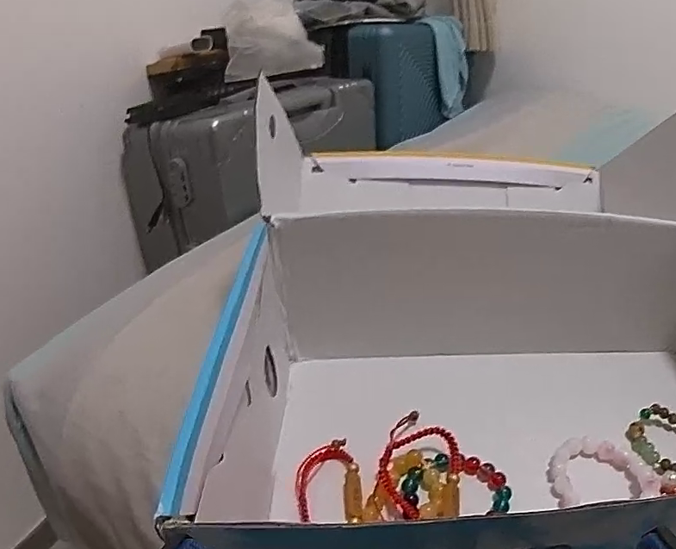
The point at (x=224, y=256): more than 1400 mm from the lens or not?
No
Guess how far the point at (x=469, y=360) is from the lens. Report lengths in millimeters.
Estimated at 390 mm.
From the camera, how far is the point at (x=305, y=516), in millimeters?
That's 276 mm.
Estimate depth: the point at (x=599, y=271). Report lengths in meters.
Close to 0.356 m.
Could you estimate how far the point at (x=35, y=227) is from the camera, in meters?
The camera is 0.807 m from the point at (x=35, y=227).
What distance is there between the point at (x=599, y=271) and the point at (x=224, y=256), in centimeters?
I get 38.6 cm.
